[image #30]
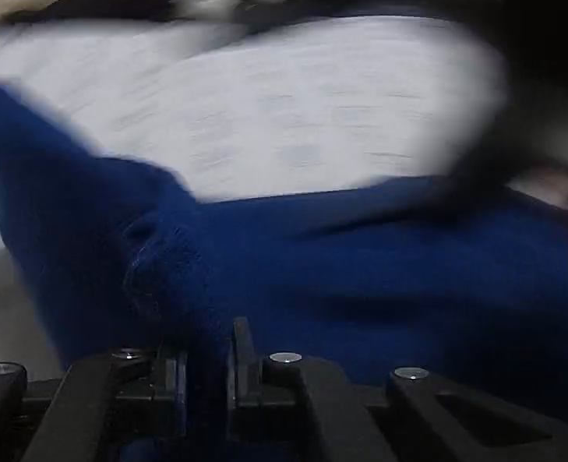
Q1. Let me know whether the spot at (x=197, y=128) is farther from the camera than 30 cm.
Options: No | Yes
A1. Yes

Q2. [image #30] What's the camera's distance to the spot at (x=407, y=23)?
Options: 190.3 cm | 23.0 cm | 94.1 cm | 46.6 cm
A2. 94.1 cm

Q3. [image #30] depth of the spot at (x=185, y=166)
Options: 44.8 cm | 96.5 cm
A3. 44.8 cm

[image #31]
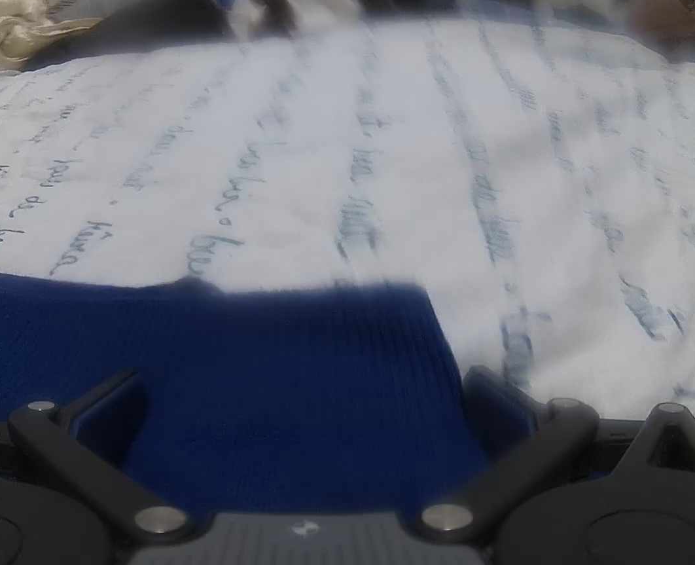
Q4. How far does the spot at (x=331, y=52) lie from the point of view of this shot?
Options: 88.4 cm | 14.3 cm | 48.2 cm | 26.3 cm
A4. 48.2 cm

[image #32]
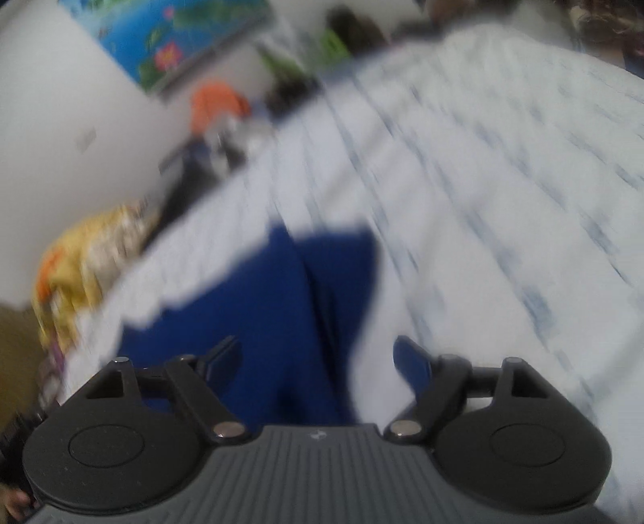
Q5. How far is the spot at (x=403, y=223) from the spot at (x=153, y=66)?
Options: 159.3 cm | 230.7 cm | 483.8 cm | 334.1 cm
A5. 230.7 cm

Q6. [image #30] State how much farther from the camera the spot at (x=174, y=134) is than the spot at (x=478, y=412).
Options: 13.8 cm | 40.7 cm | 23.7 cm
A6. 40.7 cm

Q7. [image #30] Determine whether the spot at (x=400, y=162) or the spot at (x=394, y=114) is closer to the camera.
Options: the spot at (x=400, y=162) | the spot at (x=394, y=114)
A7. the spot at (x=400, y=162)

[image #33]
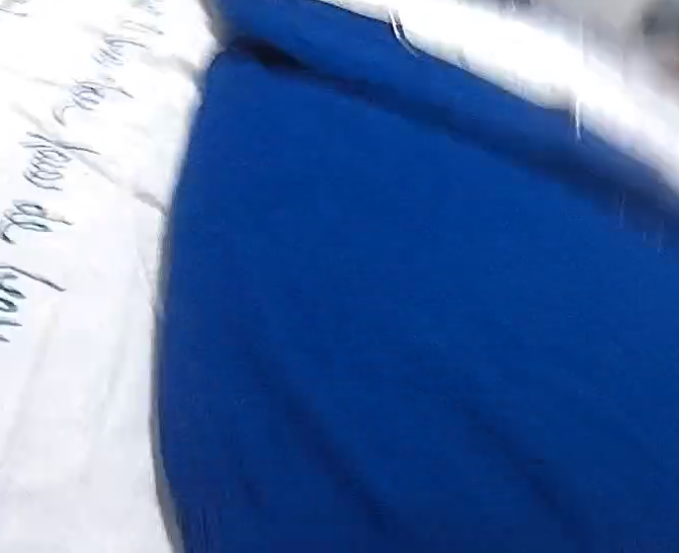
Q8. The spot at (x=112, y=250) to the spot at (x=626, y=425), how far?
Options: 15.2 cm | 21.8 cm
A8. 21.8 cm

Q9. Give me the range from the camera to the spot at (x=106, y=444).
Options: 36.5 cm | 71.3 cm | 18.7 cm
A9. 18.7 cm

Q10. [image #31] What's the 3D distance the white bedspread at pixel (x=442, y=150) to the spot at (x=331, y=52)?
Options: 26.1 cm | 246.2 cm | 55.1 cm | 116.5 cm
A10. 26.1 cm

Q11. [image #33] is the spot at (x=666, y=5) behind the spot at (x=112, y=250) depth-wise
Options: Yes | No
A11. Yes

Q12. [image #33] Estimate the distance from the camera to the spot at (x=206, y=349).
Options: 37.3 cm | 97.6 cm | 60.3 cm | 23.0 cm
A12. 23.0 cm

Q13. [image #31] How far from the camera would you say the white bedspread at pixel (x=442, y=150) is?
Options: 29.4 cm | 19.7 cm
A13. 29.4 cm

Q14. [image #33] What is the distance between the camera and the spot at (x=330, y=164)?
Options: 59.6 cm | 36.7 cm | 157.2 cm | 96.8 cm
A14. 36.7 cm

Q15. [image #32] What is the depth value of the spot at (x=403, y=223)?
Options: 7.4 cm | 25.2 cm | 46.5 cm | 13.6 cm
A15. 25.2 cm

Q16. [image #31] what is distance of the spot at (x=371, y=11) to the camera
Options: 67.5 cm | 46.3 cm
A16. 67.5 cm

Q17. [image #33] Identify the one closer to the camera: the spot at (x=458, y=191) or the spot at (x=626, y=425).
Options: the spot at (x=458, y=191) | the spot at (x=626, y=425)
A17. the spot at (x=626, y=425)

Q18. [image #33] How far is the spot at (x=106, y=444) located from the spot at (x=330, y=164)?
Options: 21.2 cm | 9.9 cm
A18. 21.2 cm

